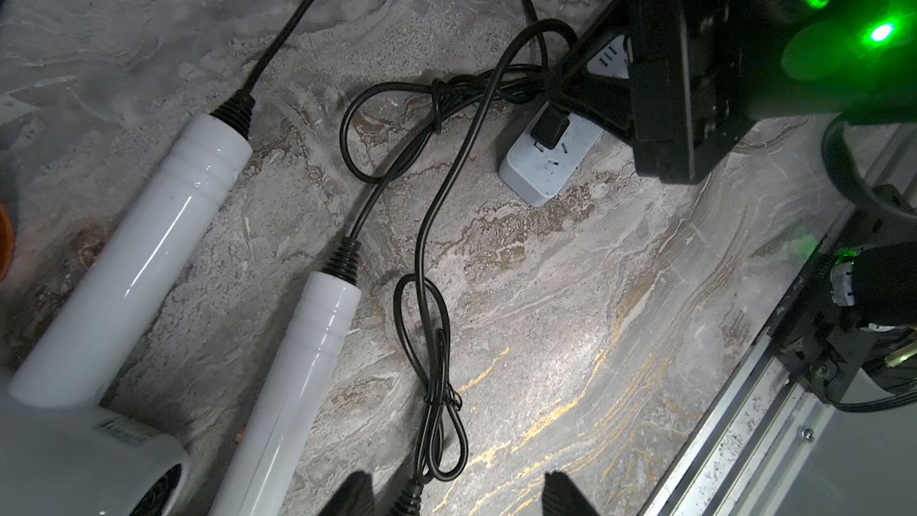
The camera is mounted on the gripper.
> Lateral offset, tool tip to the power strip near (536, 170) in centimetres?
Estimate: 5.2 centimeters right.
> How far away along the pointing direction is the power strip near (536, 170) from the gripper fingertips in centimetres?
I'd say 18.8 centimeters.
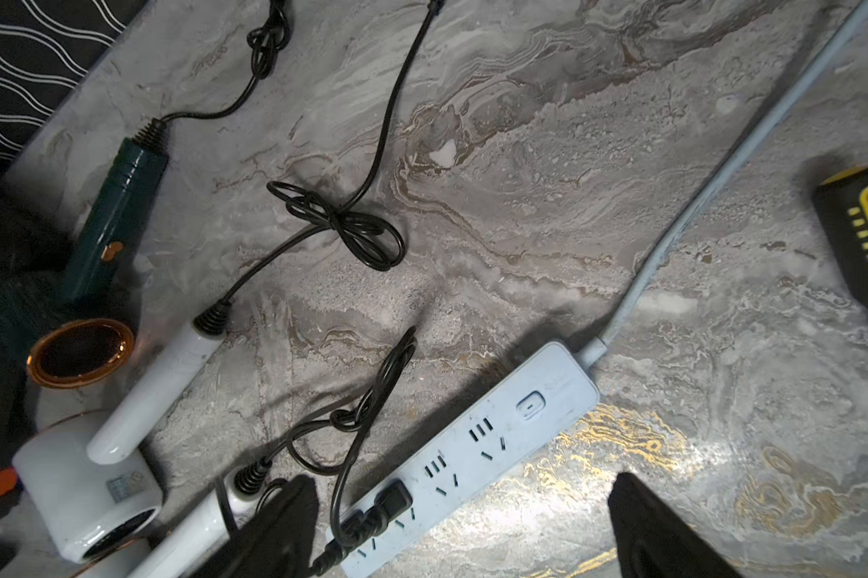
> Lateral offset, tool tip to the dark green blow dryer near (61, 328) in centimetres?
Estimate: 37.7 centimeters left.
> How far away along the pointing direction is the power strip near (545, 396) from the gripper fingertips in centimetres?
I'd say 10.2 centimeters.
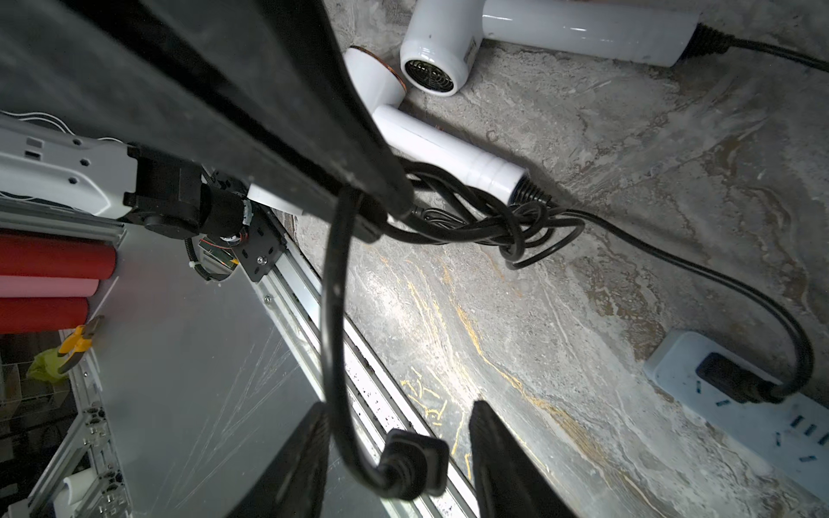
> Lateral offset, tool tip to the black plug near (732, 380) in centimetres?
Estimate: 21.0 centimeters right.
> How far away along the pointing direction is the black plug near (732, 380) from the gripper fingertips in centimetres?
I'd say 7.1 centimeters.
